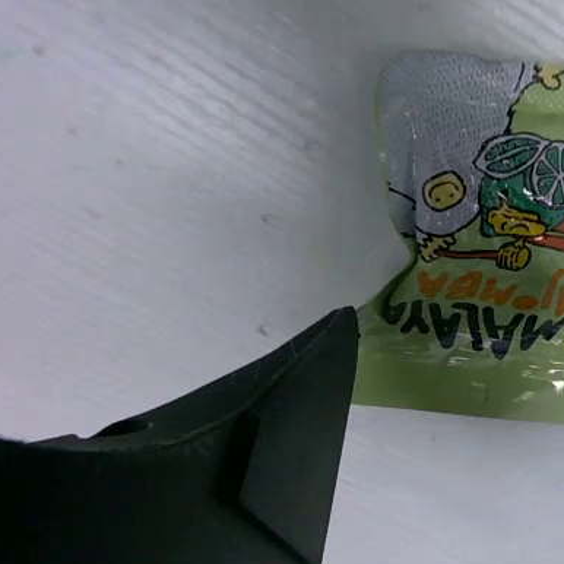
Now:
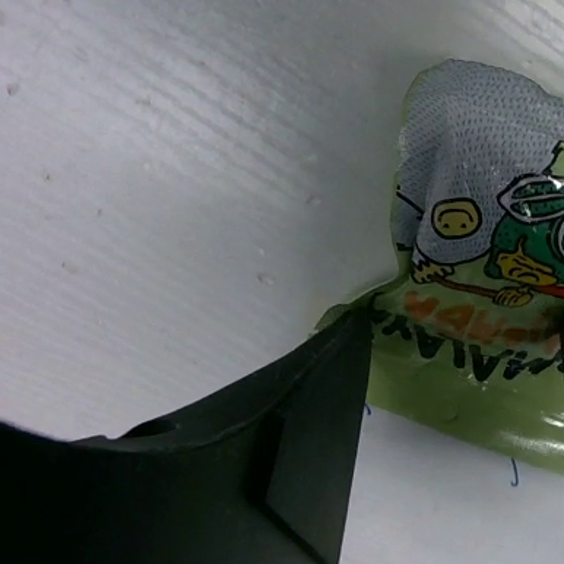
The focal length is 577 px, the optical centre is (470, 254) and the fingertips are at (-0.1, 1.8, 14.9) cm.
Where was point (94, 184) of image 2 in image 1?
[111, 138]
